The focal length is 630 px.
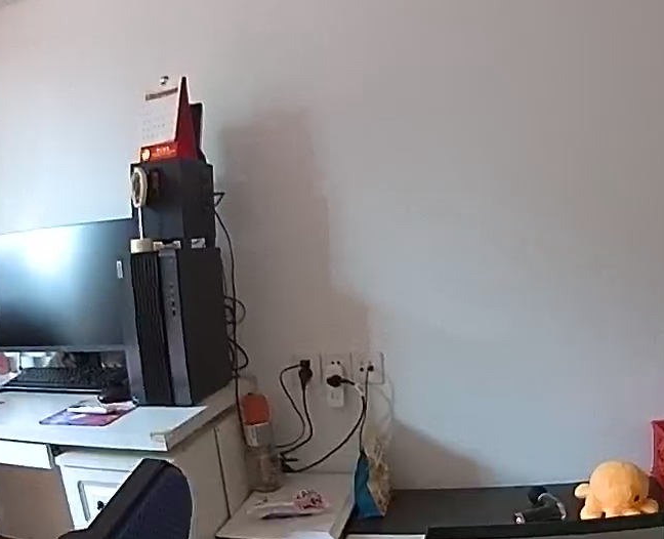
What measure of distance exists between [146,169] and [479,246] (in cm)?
86.7

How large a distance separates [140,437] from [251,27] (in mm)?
1165

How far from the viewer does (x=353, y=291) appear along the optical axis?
1.683 metres

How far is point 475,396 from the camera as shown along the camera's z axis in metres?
1.616

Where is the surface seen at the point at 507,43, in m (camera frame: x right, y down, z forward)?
(0.458, -0.616, 1.584)

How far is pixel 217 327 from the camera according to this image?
1.616 metres

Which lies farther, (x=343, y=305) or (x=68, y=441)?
(x=343, y=305)

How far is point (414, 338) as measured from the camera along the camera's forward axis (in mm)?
1650

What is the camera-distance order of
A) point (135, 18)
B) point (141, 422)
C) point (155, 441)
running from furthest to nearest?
1. point (135, 18)
2. point (141, 422)
3. point (155, 441)

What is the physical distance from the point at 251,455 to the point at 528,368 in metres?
0.767

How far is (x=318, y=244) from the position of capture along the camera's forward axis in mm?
1702

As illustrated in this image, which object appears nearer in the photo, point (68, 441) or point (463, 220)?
point (68, 441)

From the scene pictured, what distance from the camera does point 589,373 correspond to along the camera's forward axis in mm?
1548

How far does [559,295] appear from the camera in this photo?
1564mm

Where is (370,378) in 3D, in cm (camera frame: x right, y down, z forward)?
(10.0, 29.2, 167.5)

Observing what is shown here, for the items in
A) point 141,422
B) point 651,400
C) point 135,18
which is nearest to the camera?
point 141,422

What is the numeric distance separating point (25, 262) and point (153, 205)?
1.851 ft

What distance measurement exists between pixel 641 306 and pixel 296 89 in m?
1.112

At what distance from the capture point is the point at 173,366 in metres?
1.447

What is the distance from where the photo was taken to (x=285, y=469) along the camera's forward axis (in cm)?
169.8

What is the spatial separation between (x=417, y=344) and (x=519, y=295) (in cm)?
29.7

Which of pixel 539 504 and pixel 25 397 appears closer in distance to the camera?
pixel 539 504

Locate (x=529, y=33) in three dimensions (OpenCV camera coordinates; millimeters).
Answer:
(516, -648, 1571)
